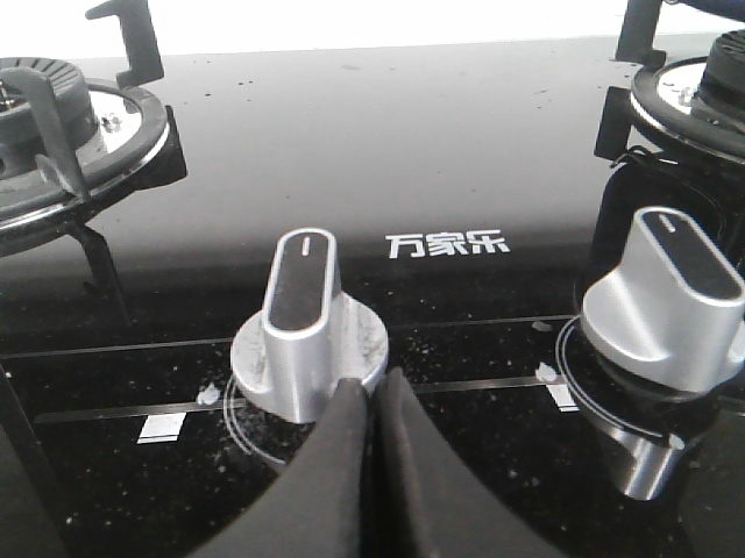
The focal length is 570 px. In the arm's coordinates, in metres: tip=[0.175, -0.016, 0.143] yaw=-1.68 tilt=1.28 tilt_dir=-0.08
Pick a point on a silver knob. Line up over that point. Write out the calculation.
Silver knob: pixel (305, 331)
Going straight down, the gripper lands at: (376, 511)
Gap right in the image ≈ -0.015 m
Gap up in the image ≈ 0.018 m
Image right, in the arm's axes = (cos(yaw), sin(yaw)) = (cos(-1.68), sin(-1.68)) = (-0.109, -0.994)
Image up, in the arm's axes = (-sin(yaw), cos(yaw)) = (0.994, -0.109)
Move = gap right × image right + gap up × image up = -0.015 × (-0.109, -0.994) + 0.018 × (0.994, -0.109) = (0.020, 0.013) m
New position = tip + move = (0.175, -0.016) + (0.020, 0.013) = (0.195, -0.003) m
Length of the move = √(0.020² + 0.013²) = 0.024 m
Lined up to begin with (within 0.02 m)? 0.024 ≥ 0.02, so no
